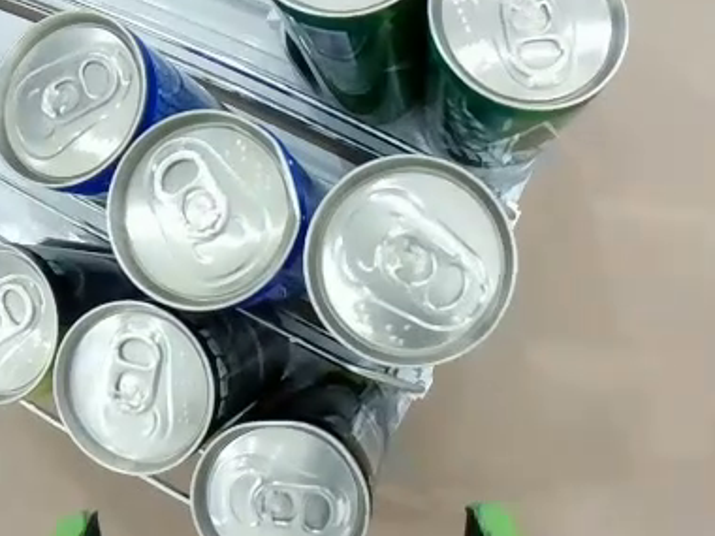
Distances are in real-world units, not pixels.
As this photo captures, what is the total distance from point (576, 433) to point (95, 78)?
25.1cm

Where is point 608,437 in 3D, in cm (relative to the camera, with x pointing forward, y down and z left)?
(29.8, 7.7, -11.9)

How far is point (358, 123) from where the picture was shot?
0.979ft

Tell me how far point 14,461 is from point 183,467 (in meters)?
0.101

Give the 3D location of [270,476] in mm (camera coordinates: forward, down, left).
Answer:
(183, 59, 24)

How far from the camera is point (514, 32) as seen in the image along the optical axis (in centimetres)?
16.3

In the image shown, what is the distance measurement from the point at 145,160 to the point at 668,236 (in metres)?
0.237

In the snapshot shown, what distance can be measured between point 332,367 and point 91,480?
0.147 m

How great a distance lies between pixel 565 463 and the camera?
0.299 meters

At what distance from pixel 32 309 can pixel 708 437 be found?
0.298m

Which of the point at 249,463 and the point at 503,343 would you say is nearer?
the point at 249,463

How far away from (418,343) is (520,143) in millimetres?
78

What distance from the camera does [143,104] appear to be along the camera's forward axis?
0.171 metres

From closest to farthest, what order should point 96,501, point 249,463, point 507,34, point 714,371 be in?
point 507,34 → point 249,463 → point 714,371 → point 96,501

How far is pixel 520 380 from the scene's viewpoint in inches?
11.86

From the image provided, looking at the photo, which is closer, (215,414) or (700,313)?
(215,414)

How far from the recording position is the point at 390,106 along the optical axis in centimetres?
26.3

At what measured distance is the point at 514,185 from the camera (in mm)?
295

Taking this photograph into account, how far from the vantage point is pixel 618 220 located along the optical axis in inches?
11.73

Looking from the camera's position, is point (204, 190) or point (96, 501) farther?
point (96, 501)

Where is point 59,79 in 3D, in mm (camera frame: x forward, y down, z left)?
(174, -55, 83)

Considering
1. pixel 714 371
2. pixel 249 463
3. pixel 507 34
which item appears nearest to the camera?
pixel 507 34

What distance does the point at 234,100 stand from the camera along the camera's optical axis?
30.8 cm
